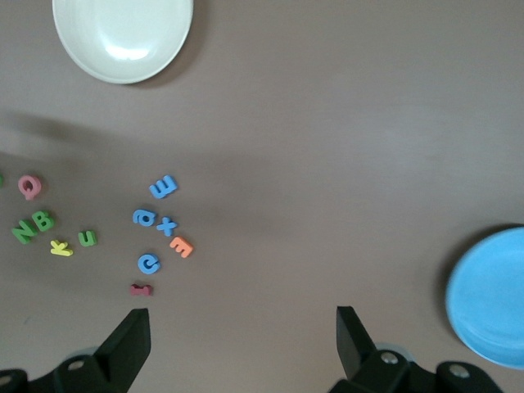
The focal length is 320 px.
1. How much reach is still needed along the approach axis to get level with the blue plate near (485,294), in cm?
about 26.3 cm
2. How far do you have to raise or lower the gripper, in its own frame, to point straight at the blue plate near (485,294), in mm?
down 108 mm
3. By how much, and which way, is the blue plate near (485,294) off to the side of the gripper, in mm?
right 324 mm
